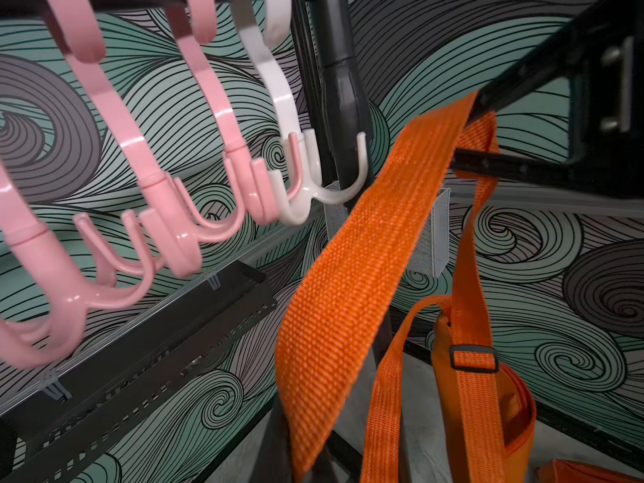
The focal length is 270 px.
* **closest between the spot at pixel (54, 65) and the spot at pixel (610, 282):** the spot at pixel (54, 65)
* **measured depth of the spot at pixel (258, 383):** 27.5 in
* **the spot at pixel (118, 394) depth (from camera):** 12.4 in
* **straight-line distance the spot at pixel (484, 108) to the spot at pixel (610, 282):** 20.3 in
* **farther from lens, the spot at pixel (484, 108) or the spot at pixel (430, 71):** the spot at pixel (430, 71)
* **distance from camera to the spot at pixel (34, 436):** 13.5 in
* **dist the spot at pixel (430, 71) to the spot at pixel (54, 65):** 22.7 in
